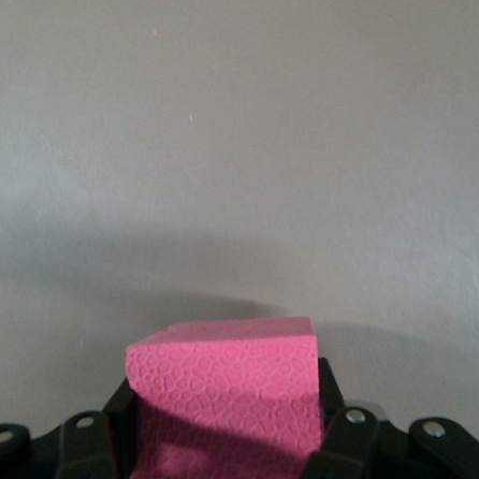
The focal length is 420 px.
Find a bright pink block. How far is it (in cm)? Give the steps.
Location: (228, 390)
Edge pixels: (140, 404), (318, 397)
Span in the image = sqrt((318 - 140)^2 + (404 - 397)^2) = 178 px
True span ≈ 5.4 cm
Depth = focal length * true span / span in the image = 420 * 5.4 / 178 = 12.7 cm
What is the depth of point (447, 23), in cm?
23.3
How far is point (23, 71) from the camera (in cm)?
25.2
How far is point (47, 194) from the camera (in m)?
0.244
